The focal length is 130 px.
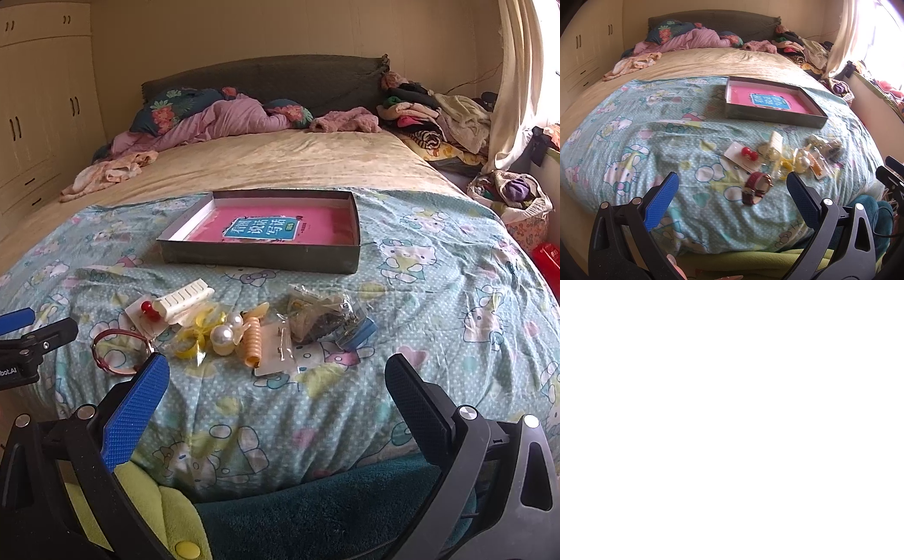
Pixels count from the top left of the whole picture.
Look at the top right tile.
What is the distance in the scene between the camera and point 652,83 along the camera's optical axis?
46.2 cm

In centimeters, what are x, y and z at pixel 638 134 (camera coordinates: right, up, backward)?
(-20.9, 0.7, -24.6)

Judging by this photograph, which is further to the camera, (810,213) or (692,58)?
(692,58)

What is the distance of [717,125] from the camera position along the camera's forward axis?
0.280 meters

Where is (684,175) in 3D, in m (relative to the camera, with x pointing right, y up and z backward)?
(-0.077, -0.063, -0.205)

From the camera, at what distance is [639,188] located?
0.590 feet

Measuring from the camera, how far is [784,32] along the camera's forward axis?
1.422 m

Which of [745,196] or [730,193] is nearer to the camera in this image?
[745,196]

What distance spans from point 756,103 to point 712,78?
0.786 ft

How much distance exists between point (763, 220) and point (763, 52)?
60.64 inches

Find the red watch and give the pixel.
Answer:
[756,189]

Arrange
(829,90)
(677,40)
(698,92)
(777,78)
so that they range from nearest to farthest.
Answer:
(698,92) < (777,78) < (677,40) < (829,90)

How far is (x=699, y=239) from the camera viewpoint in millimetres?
162

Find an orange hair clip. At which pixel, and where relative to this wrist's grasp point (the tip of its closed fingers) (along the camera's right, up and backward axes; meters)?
(817, 167), offset (0.170, -0.025, -0.090)

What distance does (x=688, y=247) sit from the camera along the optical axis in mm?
157

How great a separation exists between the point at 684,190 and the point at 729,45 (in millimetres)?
1591

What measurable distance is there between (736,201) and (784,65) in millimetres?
1073

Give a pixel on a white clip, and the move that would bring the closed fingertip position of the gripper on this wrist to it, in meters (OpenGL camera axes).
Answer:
[776,140], offset (0.084, 0.029, -0.108)

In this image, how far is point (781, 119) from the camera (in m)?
0.314

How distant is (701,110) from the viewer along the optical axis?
0.335 metres
